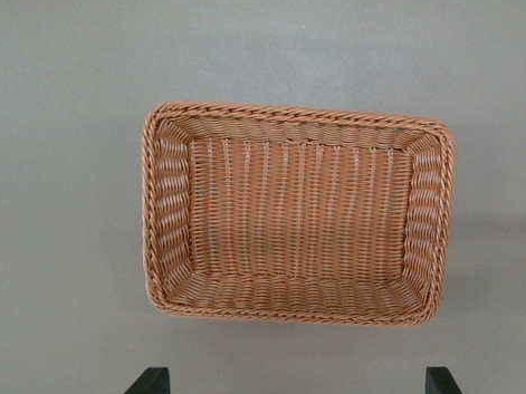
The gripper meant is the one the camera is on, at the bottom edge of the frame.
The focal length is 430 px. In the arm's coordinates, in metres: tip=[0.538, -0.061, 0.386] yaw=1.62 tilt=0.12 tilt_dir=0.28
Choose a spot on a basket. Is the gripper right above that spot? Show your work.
Basket: at (304, 214)
Going straight down, the gripper lands at: (309, 202)
Gap right in the picture ≈ -0.007 m
Gap up in the picture ≈ -0.017 m
Picture right, in the arm's axes = (cos(yaw), sin(yaw)) = (cos(1.62), sin(1.62)) = (-0.049, 0.999)
Picture up, in the arm's axes = (-sin(yaw), cos(yaw)) = (-0.999, -0.049)
Move = gap right · picture right + gap up · picture up = -0.007 · (-0.049, 0.999) + (-0.017) · (-0.999, -0.049) = (0.017, -0.006) m
New position = tip + move = (0.538, -0.061) + (0.017, -0.006) = (0.555, -0.067) m
Length of the move = √(0.017² + (-0.006)²) = 0.018 m
Lined up (within 0.02 m)? 0.018 < 0.02, so yes
